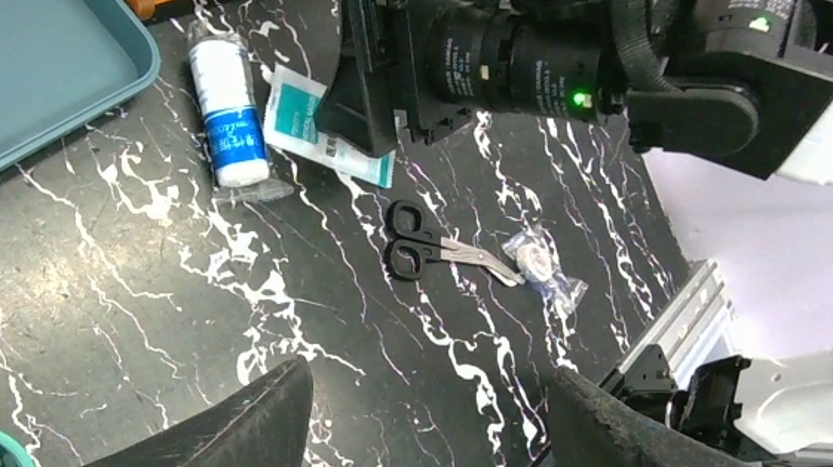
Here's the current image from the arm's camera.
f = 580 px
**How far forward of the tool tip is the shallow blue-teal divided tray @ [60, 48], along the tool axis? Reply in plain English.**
Ignoring sideways offset, the shallow blue-teal divided tray @ [60, 48] is ahead of the fingertips along the gripper's pointing direction by 22.4 centimeters.

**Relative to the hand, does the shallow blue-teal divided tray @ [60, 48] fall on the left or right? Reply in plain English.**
To grasp the shallow blue-teal divided tray @ [60, 48], the jaws have to slide left.

